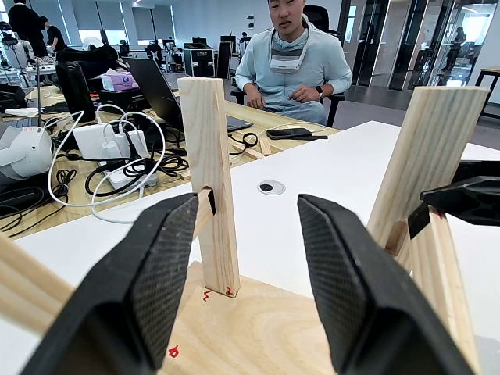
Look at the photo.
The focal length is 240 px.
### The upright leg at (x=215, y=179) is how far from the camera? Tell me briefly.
From the viewpoint of this photo, the upright leg at (x=215, y=179) is 17.3 cm away.

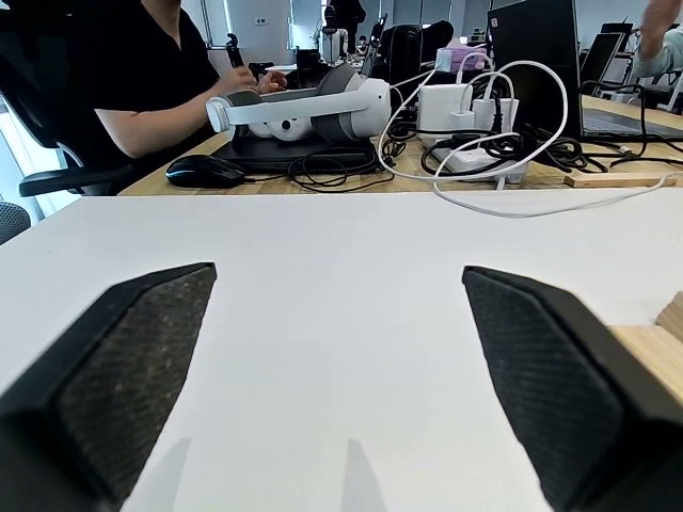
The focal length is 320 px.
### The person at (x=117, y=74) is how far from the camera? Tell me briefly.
From the viewpoint of this photo, the person at (x=117, y=74) is 74.2 cm away.

